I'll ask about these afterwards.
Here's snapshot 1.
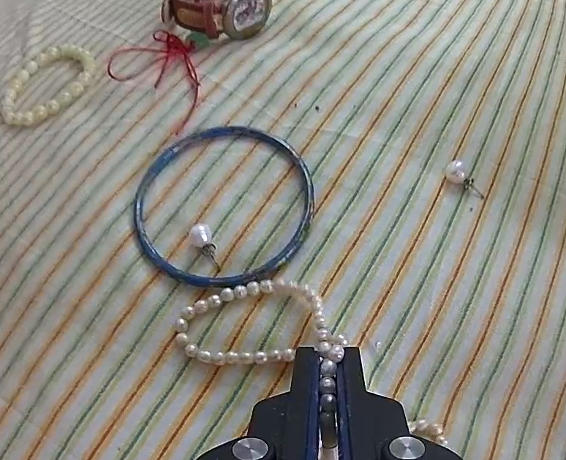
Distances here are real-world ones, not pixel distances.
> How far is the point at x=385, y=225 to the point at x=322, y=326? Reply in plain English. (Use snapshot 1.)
Measured in 3D, the distance from the point at x=385, y=225 to the point at x=322, y=326 is 4.4 centimeters.
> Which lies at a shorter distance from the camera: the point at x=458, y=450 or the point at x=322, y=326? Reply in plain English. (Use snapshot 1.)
Measured from the camera, the closer of the point at x=458, y=450 and the point at x=322, y=326 is the point at x=458, y=450.
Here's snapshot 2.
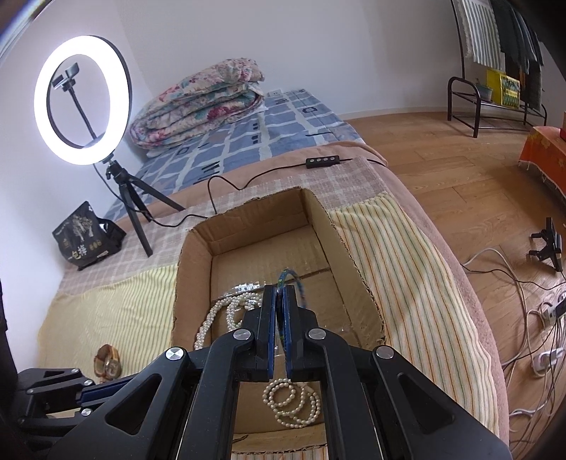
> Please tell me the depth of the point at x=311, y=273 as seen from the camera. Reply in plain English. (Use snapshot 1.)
The estimated depth of the point at x=311, y=273 from the camera is 15.4 centimeters.
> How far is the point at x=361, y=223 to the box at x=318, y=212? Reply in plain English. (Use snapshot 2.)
The straight-line distance between the point at x=361, y=223 and the box at x=318, y=212 is 7.3 centimeters.
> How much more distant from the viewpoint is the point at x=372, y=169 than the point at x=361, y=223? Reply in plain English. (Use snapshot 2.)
The extra depth of the point at x=372, y=169 over the point at x=361, y=223 is 7.0 centimeters.
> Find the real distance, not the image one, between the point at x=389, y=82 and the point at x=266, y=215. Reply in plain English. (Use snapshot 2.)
In the real scene, the point at x=389, y=82 and the point at x=266, y=215 are separated by 162.7 centimeters, point to point.
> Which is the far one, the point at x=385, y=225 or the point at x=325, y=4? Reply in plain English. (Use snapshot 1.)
Between the point at x=385, y=225 and the point at x=325, y=4, the more distant from the lens is the point at x=325, y=4.
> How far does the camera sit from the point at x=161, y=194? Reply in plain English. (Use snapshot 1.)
Measured from the camera, the point at x=161, y=194 is 17.4 centimeters away.
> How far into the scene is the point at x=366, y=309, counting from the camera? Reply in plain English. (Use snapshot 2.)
From the lens, the point at x=366, y=309 is about 15.7 centimeters away.
